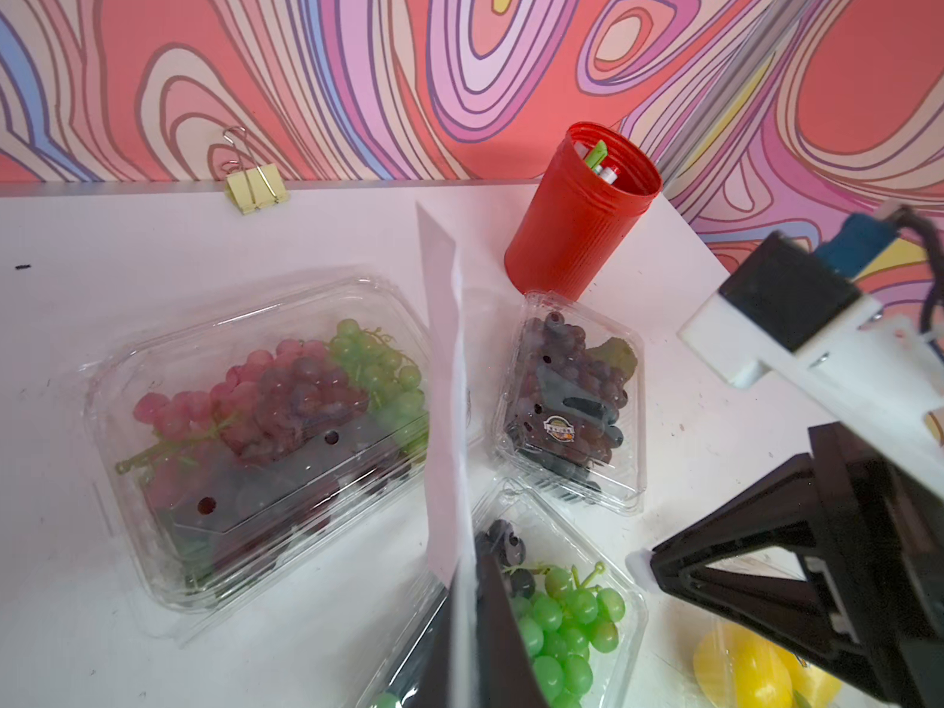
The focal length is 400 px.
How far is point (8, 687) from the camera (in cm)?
20.0
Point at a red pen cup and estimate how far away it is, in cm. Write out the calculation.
Location: (581, 216)
Opposite edges: (535, 193), (620, 241)
Size in pixels = √((620 − 535)² + (241 − 193)²) = 98 px
Real size ≈ 9.8 cm
Depth = focal length × real size / size in pixels = 400 × 9.8 / 98 = 40.0 cm
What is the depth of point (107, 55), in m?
0.318
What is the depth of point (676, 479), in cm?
41.0
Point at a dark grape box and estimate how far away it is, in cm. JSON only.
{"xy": [569, 425], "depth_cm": 31.0}
